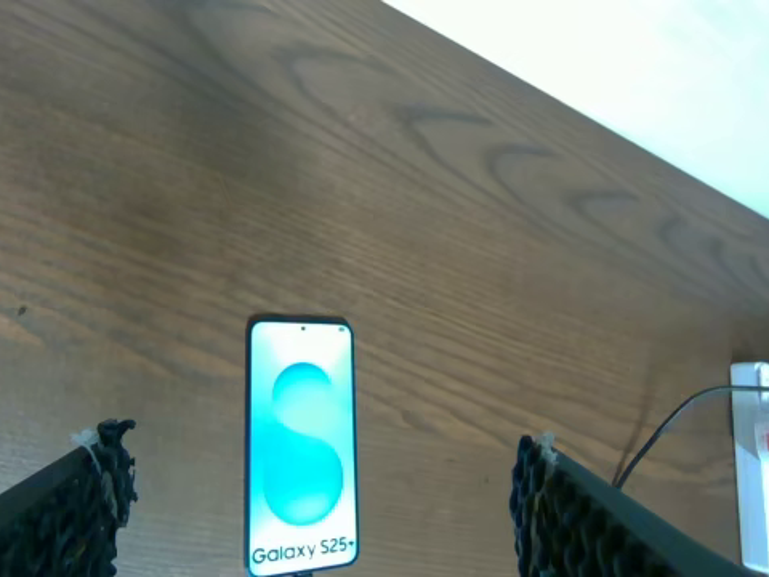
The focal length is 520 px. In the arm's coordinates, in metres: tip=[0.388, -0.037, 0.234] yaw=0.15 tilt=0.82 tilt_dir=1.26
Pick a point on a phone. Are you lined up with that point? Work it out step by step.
Phone: pixel (301, 423)
Where the gripper would land, going straight down: (147, 439)
Gap right in the picture ≈ 0.095 m
Gap up in the picture ≈ 0.010 m
Picture right, in the arm's axes = (cos(yaw), sin(yaw)) = (cos(0.15), sin(0.15)) = (0.989, 0.149)
Picture up, in the arm's axes = (-sin(yaw), cos(yaw)) = (-0.149, 0.989)
Move = gap right * picture right + gap up * picture up = 0.095 * (0.989, 0.149) + 0.010 * (-0.149, 0.989) = (0.092, 0.024) m
Goal = tip + move = (0.388, -0.037) + (0.092, 0.024) = (0.480, -0.013) m
Distance to move = sqrt(0.092^2 + 0.024^2) = 0.095 m
Lined up (within 0.02 m)? 0.095 >= 0.02, so no
